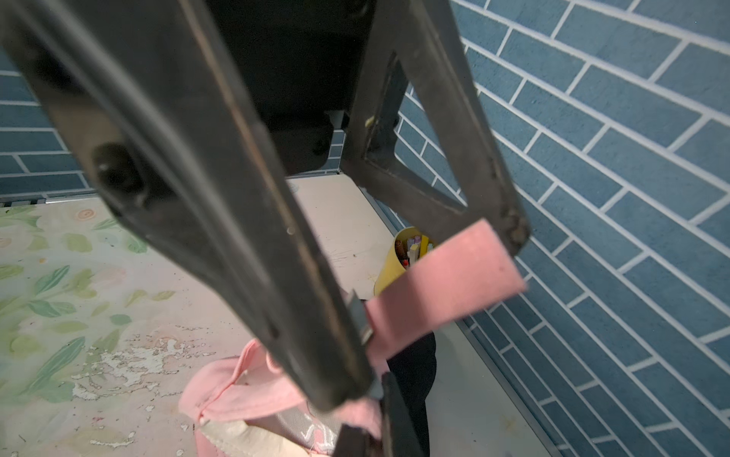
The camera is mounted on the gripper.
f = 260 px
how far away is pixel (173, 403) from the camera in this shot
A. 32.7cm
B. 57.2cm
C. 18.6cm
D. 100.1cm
A
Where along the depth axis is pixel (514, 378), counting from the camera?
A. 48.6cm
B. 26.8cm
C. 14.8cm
A
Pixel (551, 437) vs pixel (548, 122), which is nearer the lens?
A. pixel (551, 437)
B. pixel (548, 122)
B
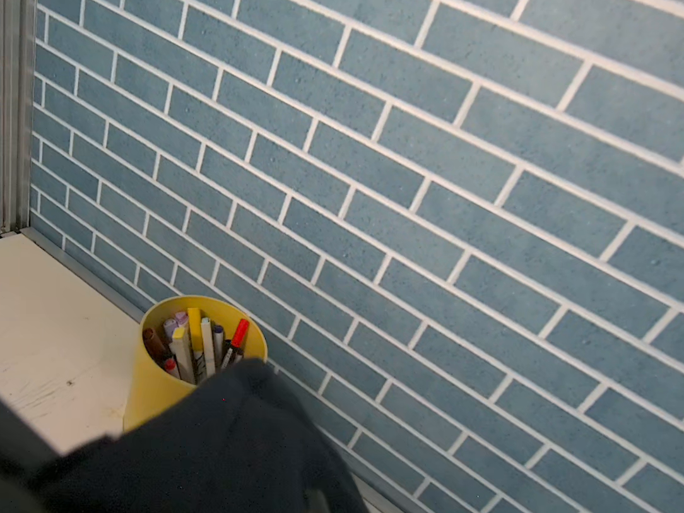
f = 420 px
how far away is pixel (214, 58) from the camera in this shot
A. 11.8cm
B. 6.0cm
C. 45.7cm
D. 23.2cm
C
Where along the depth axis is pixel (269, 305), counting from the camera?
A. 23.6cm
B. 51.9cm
B
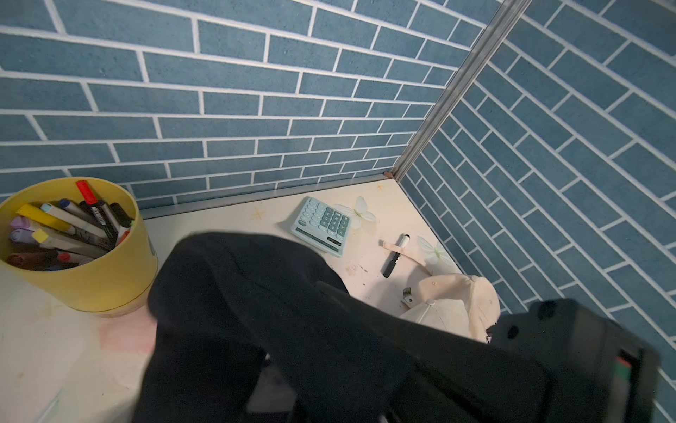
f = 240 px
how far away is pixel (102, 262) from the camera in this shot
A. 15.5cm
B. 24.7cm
B
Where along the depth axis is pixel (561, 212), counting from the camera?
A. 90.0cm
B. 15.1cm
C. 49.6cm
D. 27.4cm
C
